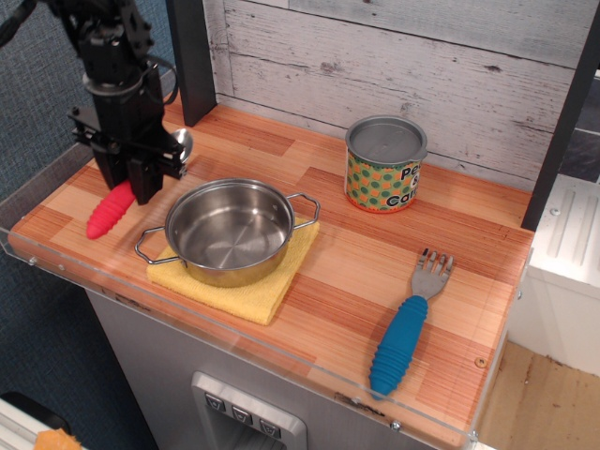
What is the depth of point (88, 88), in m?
0.39
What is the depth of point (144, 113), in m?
0.43
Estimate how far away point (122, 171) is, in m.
0.48
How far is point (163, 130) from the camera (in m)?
0.44
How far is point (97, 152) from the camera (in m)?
0.45
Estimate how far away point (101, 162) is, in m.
0.46
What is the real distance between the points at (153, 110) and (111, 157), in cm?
5.3
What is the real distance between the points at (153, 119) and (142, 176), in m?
0.04
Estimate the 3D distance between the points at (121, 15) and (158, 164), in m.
0.12
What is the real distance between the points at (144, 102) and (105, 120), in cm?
3.2
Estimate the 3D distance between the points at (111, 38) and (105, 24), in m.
0.02
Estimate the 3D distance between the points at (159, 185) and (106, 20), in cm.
14.0
